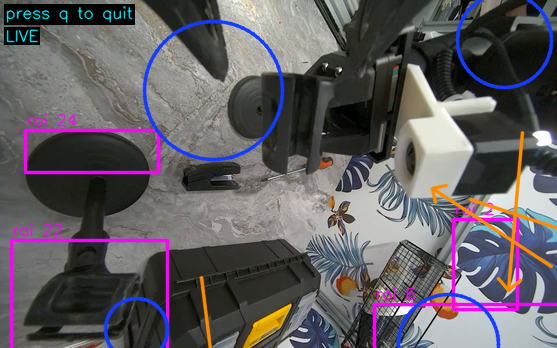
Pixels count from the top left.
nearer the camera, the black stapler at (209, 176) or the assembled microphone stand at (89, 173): the assembled microphone stand
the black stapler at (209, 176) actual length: 9.2 centimeters
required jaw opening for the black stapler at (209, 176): 4.9 centimeters
